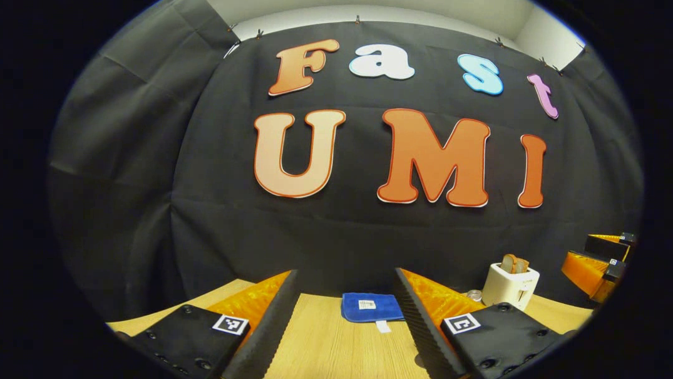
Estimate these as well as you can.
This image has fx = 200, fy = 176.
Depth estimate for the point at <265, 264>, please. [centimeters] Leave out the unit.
59.3

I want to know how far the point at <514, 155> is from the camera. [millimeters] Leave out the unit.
434

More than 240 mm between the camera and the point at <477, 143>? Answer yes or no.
Yes

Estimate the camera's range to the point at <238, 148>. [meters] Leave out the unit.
0.603

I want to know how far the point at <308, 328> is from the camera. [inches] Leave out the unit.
15.7

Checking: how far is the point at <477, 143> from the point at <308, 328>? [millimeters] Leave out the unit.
758

